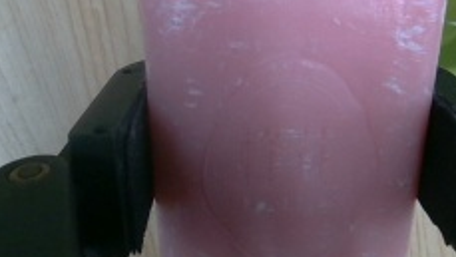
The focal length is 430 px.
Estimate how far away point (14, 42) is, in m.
0.157
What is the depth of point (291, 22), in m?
0.062
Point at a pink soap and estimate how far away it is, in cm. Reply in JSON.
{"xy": [293, 26], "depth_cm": 6.2}
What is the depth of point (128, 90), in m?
0.075
